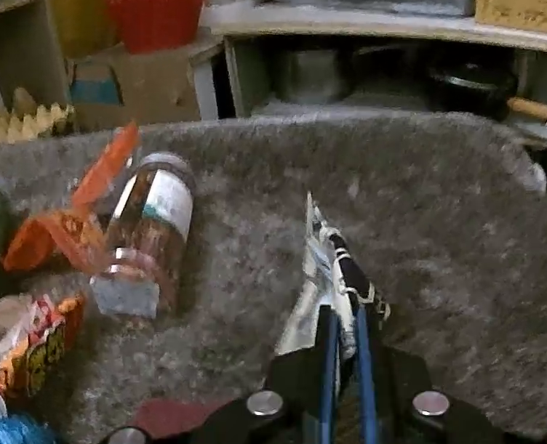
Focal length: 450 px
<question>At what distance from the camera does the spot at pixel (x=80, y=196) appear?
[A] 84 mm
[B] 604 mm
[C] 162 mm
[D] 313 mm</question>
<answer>[D] 313 mm</answer>
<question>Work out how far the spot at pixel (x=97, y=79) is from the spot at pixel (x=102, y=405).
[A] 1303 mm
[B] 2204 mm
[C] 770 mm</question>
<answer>[C] 770 mm</answer>
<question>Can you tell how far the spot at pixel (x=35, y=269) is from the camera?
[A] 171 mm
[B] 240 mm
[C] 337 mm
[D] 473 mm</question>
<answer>[C] 337 mm</answer>
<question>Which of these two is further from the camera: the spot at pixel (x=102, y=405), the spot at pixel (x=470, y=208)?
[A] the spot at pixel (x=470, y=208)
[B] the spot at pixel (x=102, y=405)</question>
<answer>[A] the spot at pixel (x=470, y=208)</answer>
